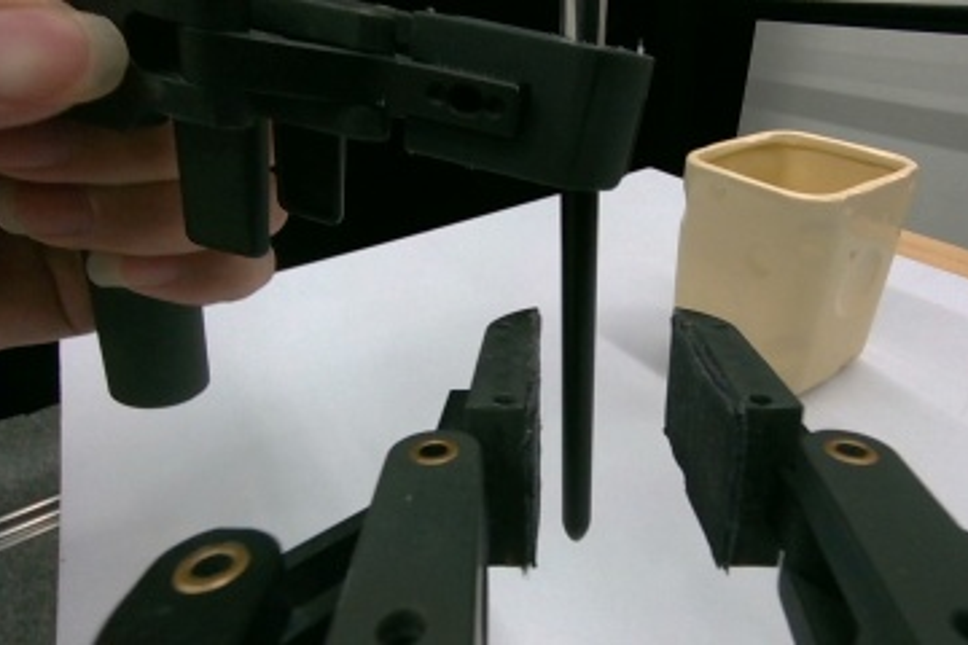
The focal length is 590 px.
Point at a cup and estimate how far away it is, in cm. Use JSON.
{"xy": [826, 235], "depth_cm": 23.5}
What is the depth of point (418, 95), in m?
0.097
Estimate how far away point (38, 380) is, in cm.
119.8
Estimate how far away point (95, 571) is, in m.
0.220
